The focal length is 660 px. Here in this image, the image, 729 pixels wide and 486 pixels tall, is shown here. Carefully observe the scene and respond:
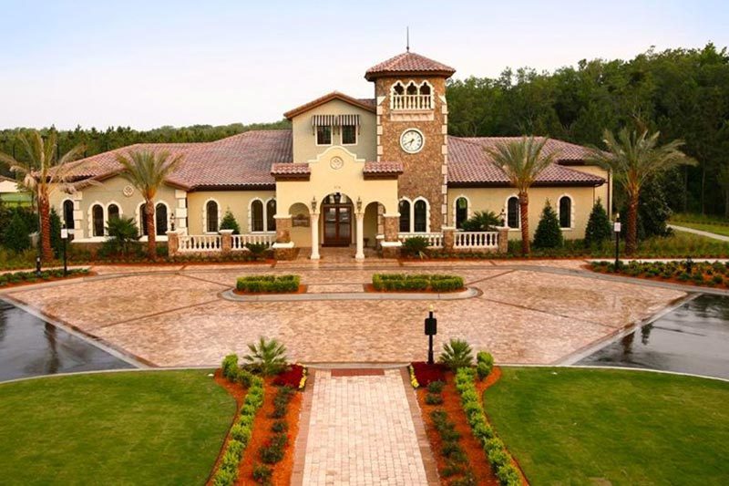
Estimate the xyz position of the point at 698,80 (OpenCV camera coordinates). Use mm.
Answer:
(33745, -16389, 66500)

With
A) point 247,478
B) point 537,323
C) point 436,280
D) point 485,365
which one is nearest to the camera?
point 247,478

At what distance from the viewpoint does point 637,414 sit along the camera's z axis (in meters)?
12.6

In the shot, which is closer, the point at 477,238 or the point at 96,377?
the point at 96,377

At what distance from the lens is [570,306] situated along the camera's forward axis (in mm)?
22438

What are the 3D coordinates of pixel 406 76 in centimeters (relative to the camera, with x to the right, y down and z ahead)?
(226, -890, 3512)

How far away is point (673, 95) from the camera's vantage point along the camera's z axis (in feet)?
216

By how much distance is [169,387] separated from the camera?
14.1 metres

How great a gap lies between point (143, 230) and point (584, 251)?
23.7 metres

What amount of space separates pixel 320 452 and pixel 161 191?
89.4 feet

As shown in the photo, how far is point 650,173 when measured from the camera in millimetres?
35938

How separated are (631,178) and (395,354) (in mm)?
21342

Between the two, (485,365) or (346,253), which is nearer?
(485,365)

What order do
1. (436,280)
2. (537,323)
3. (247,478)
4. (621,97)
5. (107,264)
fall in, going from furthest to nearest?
(621,97) → (107,264) → (436,280) → (537,323) → (247,478)

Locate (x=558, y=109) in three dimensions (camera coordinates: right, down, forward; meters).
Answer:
(22.23, -15.27, 75.56)

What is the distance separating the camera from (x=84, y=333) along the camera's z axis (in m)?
19.5

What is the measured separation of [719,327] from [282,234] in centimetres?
2024

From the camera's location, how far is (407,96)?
3550 cm

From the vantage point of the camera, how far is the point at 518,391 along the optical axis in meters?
13.8

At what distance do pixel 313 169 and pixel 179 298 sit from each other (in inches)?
453

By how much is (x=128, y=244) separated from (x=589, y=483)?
29.5 m

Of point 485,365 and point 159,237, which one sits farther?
point 159,237

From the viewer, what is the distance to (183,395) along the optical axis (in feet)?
44.8
